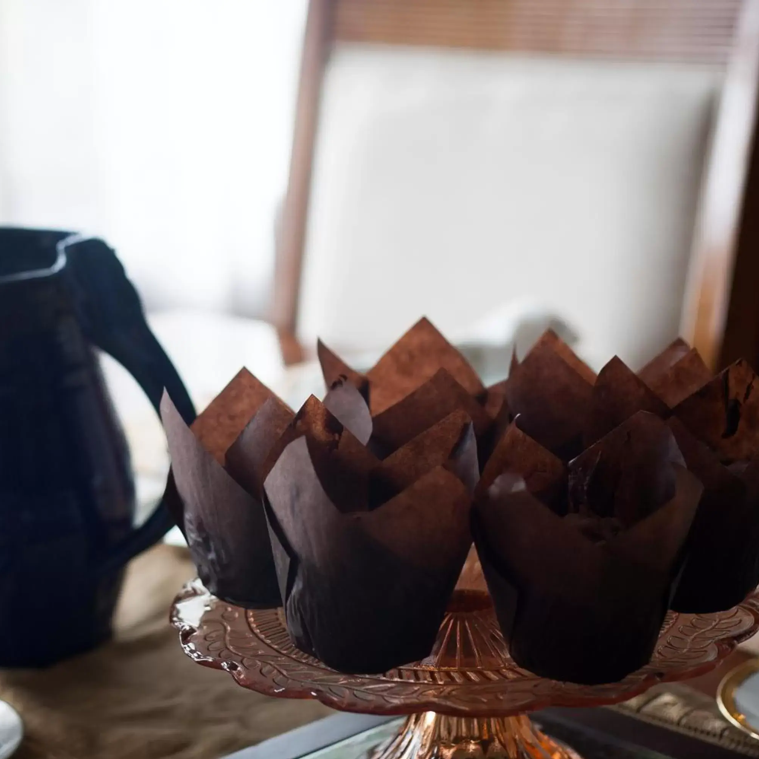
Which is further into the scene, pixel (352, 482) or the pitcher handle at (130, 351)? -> The pitcher handle at (130, 351) is farther.
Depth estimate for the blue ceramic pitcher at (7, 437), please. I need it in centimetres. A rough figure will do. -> The depth is 86 centimetres.
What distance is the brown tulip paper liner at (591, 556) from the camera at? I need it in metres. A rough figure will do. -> That's 0.67 metres.
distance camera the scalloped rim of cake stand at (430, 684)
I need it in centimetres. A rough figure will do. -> Looks like 70 centimetres.
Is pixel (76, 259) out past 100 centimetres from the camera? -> Nope.
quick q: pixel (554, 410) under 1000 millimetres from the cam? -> Yep.
